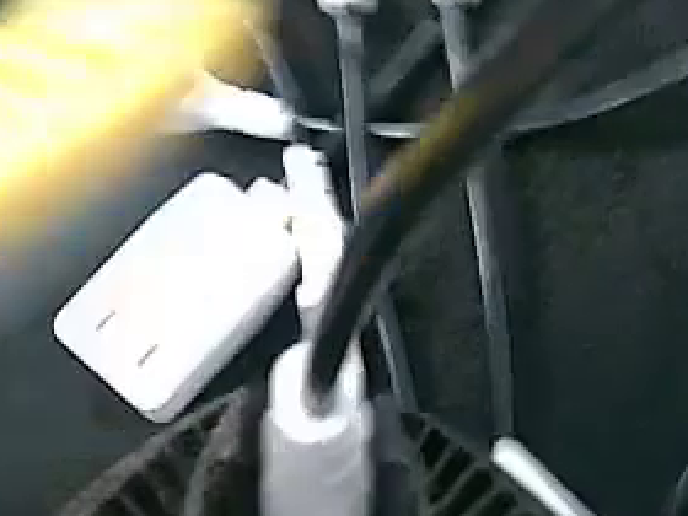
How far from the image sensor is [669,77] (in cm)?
25.4

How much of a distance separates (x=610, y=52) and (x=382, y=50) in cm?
5.4

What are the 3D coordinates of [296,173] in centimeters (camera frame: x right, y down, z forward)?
(-1.1, -1.9, 25.1)

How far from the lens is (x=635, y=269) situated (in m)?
0.244

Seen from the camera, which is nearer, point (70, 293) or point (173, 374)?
point (173, 374)

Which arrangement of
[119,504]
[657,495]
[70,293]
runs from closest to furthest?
1. [119,504]
2. [657,495]
3. [70,293]

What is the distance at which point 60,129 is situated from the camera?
0.255ft

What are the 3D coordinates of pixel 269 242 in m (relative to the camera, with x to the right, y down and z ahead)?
(-0.016, -0.003, 0.240)

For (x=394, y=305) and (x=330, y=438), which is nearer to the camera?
(x=330, y=438)

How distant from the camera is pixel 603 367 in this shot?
0.785 ft

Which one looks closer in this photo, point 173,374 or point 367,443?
point 367,443

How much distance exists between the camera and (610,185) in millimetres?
250

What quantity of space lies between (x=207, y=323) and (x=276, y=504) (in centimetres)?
11.2

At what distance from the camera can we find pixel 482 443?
23.8cm

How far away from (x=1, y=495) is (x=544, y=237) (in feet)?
0.445

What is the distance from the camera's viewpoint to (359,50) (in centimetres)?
26.9

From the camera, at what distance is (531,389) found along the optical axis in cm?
24.0

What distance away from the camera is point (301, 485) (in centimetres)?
12.6

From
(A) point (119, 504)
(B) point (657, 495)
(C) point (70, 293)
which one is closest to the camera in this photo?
(A) point (119, 504)

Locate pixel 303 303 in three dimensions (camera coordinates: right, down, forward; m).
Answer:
(-0.009, 0.010, 0.244)

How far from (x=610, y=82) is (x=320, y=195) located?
73 mm

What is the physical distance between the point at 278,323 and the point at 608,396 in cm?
7.5

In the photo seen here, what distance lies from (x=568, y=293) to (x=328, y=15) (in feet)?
0.296
